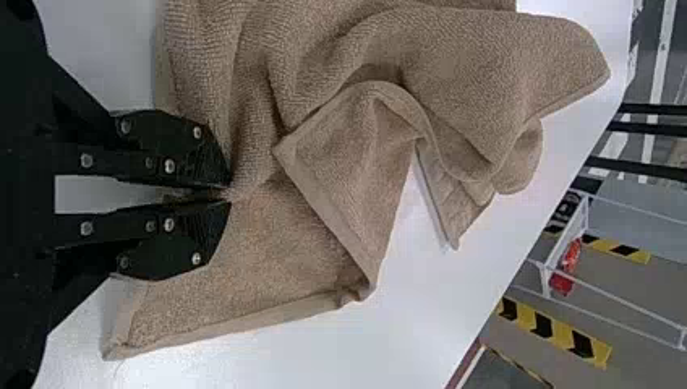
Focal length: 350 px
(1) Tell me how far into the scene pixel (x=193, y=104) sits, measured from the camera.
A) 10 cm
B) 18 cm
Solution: B
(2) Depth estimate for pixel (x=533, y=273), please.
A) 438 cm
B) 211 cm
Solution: B
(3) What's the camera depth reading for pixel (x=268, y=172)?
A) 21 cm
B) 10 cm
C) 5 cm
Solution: A
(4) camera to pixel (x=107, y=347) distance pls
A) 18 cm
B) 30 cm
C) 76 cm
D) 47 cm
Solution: A
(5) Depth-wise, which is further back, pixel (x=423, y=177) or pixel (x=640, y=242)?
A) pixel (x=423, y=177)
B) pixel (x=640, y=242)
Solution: B
